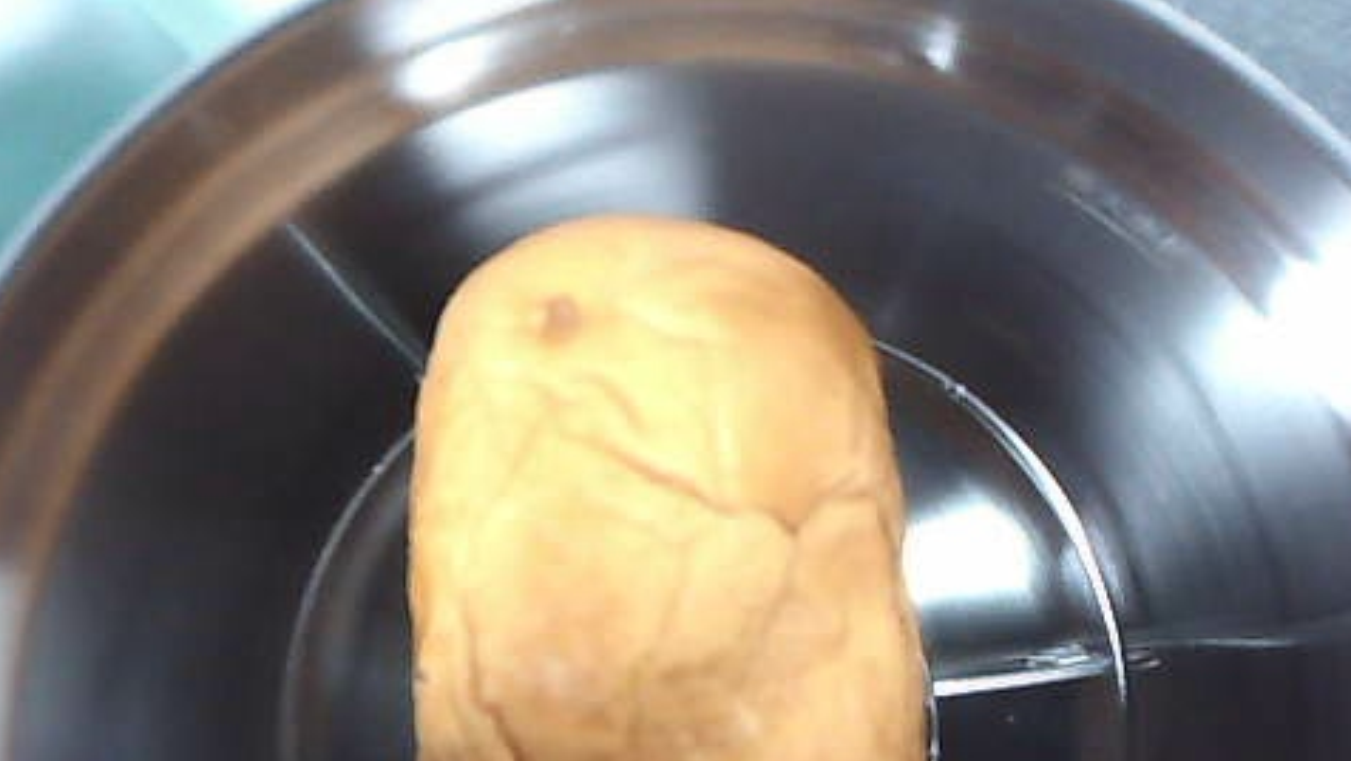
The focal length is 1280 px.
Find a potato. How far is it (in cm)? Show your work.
Position in the image: (651, 714)
Edges: (416, 715), (926, 693)
Size in the image = √((926 - 416)² + (715 - 693)²) = 510 px
True size ≈ 4.5 cm
Depth = focal length × true size / size in the image = 1280 × 4.5 / 510 = 11.3 cm
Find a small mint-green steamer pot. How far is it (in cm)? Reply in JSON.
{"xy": [1278, 575], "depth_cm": 13.7}
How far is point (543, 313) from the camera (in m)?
0.12
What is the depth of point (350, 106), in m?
0.12
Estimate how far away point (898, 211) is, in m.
0.14
